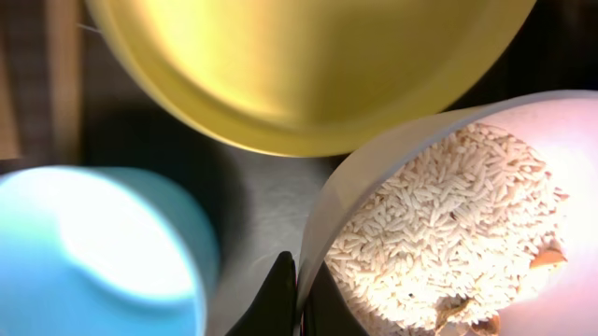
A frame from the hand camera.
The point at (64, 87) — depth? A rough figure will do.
Around 16 centimetres.
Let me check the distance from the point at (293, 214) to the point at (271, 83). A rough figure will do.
Around 7 centimetres.
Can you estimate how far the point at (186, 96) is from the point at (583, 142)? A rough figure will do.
Around 16 centimetres.
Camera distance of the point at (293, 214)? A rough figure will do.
Around 16 centimetres.
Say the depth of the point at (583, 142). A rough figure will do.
Around 10 centimetres.
